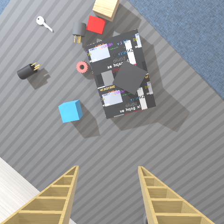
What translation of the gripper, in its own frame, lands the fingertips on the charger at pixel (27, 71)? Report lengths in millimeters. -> left 207 / up 30 / forward 356
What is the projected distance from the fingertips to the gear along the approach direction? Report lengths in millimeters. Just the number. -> 361
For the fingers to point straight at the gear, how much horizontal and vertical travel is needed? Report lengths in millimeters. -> left 73 / up 44
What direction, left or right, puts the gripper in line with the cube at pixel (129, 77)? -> right
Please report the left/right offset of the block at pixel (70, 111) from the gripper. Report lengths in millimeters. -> left 96
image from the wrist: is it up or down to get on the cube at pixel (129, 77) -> up
